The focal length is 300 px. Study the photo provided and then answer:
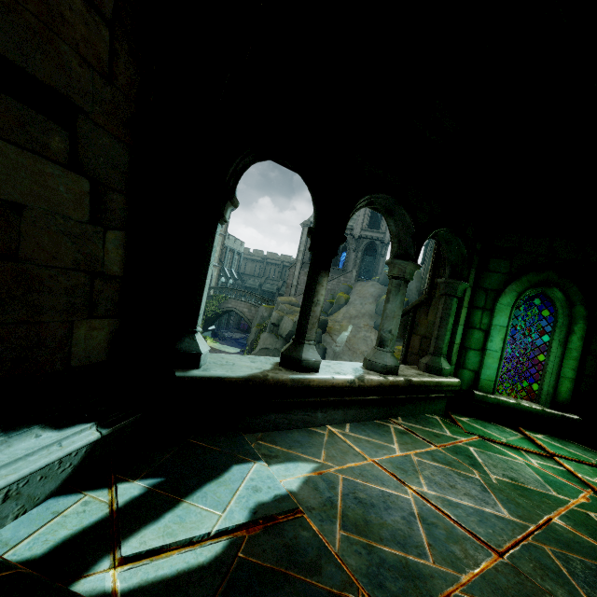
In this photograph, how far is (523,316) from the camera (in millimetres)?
12453

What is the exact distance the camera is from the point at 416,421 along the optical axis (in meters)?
4.20

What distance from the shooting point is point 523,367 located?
11594 mm

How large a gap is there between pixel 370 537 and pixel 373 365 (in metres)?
2.22

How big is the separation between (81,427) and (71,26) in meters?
2.39

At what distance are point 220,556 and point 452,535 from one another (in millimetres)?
1596

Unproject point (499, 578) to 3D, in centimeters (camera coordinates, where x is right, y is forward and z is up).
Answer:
(119, 177, -166)

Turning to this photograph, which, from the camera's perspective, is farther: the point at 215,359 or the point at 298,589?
the point at 215,359

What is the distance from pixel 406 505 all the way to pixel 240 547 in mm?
1351

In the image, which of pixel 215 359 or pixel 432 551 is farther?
pixel 215 359

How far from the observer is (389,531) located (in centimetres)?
199

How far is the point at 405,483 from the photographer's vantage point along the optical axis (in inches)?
101

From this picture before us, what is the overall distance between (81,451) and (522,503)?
11.7 ft

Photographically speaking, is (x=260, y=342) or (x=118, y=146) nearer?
(x=118, y=146)

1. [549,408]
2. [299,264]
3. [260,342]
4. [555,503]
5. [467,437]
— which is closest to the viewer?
[555,503]

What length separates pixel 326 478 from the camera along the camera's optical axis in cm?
244

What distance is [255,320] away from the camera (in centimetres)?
3634

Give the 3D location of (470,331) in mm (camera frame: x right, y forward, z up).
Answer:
(2849, 4941, -548)

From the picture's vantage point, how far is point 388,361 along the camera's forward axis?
3939mm

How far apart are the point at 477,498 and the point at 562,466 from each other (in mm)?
2128

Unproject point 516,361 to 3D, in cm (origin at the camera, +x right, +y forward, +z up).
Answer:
(904, 1239, -261)

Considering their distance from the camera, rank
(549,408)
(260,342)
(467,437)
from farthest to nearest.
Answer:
1. (260,342)
2. (549,408)
3. (467,437)

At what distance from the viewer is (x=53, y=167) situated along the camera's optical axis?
1.75 meters
